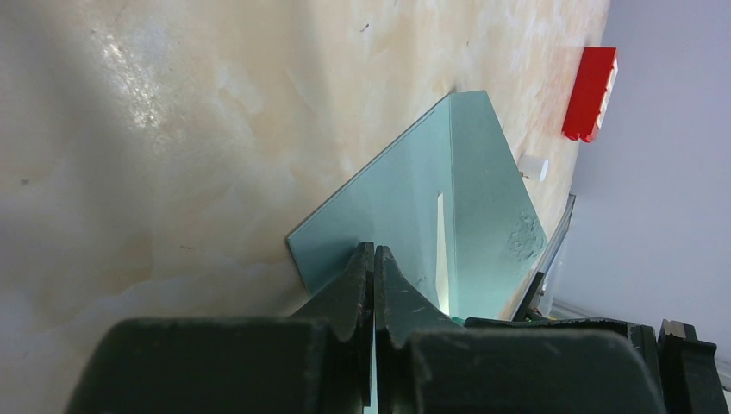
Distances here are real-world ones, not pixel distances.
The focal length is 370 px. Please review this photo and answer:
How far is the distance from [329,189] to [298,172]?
0.054ft

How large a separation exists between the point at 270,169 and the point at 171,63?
0.120ft

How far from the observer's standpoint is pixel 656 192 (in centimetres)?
62.3

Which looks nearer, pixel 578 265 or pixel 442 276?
pixel 442 276

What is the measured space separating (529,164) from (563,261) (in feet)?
1.902

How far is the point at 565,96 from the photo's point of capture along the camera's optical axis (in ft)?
1.328

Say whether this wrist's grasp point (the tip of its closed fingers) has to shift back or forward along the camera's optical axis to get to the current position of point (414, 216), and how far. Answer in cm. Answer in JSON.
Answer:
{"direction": "forward", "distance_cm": 3.3}

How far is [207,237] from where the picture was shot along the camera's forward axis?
0.310 ft

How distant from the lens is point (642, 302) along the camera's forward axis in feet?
2.408

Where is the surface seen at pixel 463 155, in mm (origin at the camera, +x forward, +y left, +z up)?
(200, -49, 28)

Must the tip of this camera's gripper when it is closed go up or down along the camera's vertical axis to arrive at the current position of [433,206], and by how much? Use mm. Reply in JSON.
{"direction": "up", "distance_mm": 20}

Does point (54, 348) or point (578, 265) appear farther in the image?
point (578, 265)

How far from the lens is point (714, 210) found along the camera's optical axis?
0.587m

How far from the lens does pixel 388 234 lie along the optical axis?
167 mm

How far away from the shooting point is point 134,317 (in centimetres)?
8.5

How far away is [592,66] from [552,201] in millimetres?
187

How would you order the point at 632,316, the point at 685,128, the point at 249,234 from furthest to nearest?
the point at 632,316 → the point at 685,128 → the point at 249,234

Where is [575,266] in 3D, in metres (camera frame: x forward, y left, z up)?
(0.786, -0.433, -0.125)

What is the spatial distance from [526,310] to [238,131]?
535 mm

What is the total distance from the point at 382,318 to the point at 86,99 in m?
0.070

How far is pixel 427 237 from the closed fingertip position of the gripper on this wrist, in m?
0.061

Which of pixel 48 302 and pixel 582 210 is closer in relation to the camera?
pixel 48 302

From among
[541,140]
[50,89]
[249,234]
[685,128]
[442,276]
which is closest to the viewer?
[50,89]

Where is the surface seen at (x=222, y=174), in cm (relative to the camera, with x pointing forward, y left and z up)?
(9.3, 3.7, 0.8)

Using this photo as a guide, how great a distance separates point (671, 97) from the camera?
1.794ft

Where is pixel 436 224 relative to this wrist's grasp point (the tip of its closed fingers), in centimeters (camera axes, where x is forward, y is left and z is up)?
(5.8, -3.6, 1.0)

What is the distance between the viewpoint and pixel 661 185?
614 millimetres
